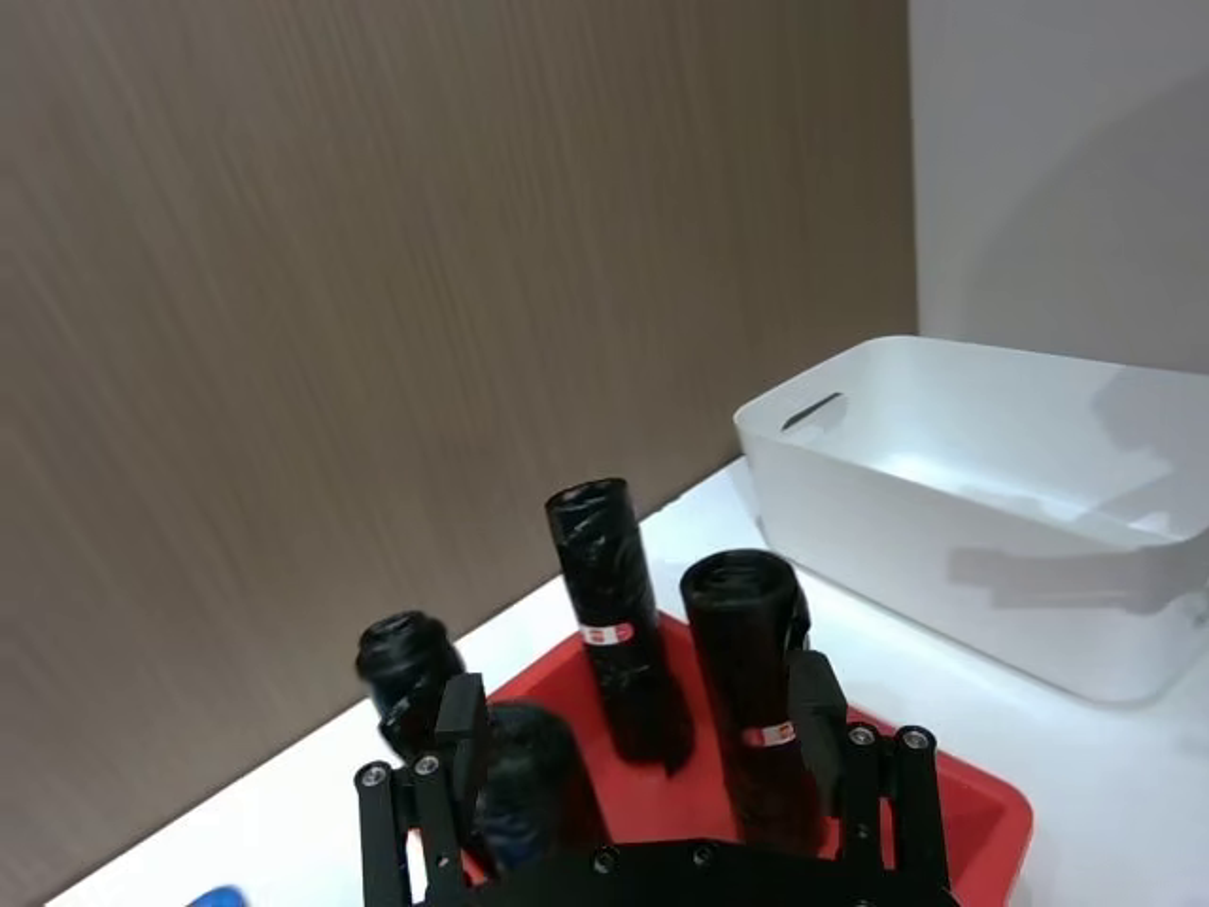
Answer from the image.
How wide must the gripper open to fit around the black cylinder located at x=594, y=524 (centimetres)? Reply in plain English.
The real-world width of the black cylinder located at x=594, y=524 is close to 4.3 centimeters.

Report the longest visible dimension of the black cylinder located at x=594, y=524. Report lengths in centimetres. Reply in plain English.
The physical length of the black cylinder located at x=594, y=524 comes to roughly 16.4 centimeters.

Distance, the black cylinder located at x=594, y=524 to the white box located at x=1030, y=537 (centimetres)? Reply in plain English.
The vector from the black cylinder located at x=594, y=524 to the white box located at x=1030, y=537 has a length of 22.2 centimeters.

